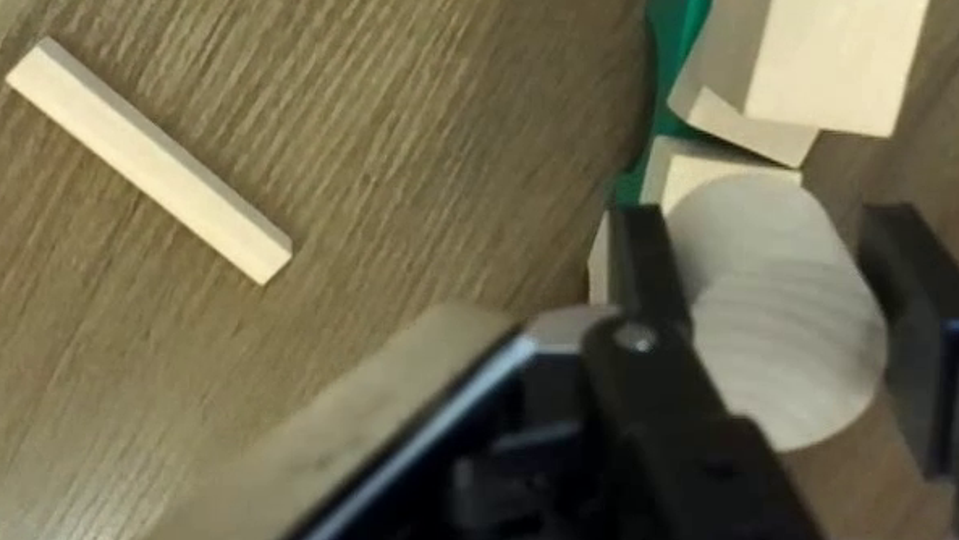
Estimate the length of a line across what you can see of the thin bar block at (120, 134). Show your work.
True size ≈ 7.1 cm
Edge pixels: (23, 56), (283, 267)
Apparent size = √((283 − 23)² + (267 − 56)²) = 335 px
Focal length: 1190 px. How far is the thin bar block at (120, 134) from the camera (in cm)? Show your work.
Distance = focal length × true size / apparent size = 1190 × 7.1 / 335 = 25.2 cm
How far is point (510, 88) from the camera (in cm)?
28.6
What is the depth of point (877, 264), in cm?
16.5
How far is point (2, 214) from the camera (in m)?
0.268
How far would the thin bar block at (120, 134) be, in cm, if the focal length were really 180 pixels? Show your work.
Distance = focal length × true size / apparent size = 180 × 7.1 / 335 = 3.8 cm
